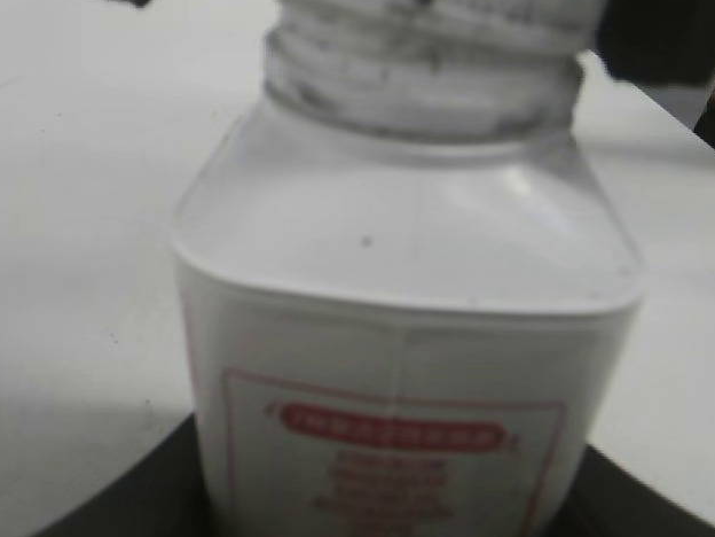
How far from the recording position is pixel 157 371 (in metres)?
0.160

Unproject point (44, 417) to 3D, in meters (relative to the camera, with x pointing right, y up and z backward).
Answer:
(-0.078, -0.037, -0.143)

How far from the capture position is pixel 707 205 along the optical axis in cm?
31.1

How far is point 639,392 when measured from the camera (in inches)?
7.39

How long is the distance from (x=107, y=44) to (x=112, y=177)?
188 mm

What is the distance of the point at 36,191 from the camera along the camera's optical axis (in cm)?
22.5

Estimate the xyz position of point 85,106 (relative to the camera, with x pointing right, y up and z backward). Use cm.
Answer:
(-14.3, 8.5, -29.5)

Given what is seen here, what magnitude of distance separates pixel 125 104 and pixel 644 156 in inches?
12.23

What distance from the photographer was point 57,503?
126mm

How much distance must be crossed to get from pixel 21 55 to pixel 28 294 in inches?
9.32

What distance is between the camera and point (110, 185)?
23.6 centimetres

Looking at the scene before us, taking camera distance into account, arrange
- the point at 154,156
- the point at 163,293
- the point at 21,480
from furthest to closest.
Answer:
the point at 154,156
the point at 163,293
the point at 21,480

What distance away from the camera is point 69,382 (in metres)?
0.153

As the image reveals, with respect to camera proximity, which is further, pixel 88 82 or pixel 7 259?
pixel 88 82

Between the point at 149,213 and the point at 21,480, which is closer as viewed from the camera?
the point at 21,480

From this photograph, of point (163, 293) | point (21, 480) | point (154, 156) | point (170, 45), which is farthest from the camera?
point (170, 45)

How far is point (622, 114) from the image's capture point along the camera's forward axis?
1.363 ft

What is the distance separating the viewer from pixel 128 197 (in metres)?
0.230

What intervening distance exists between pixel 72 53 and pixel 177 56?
63 mm

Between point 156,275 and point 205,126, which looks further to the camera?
point 205,126

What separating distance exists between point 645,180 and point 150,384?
0.959 feet

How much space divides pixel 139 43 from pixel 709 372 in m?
0.385

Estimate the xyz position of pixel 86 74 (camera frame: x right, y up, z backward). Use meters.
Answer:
(-0.160, 0.115, -0.331)
